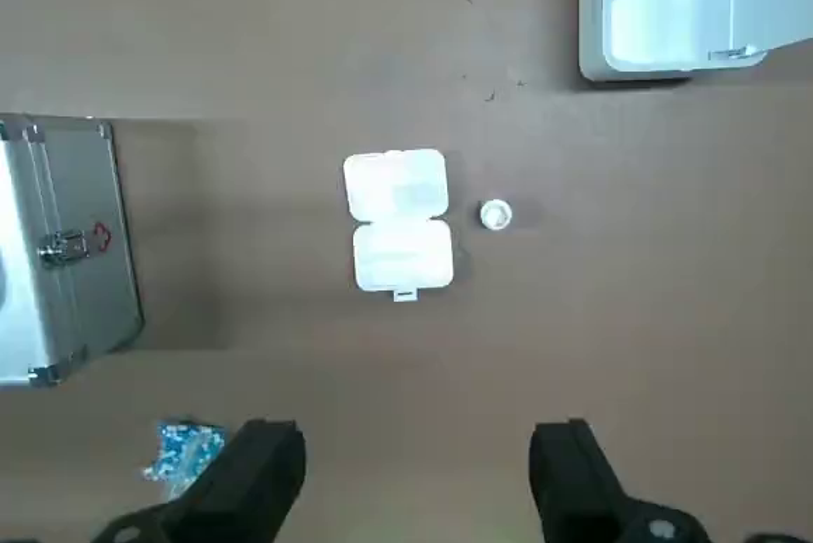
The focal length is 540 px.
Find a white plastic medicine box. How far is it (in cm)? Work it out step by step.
Location: (397, 190)
Edges: (393, 152), (407, 300)
Size in pixels = √((407 - 393)² + (300 - 152)²) = 149 px
Real size ≈ 16.3 cm
Distance = focal length · real size / size in pixels = 540 · 16.3 / 149 = 59.1 cm
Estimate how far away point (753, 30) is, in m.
0.467
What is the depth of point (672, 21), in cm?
57.1
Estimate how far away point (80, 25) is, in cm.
57.4
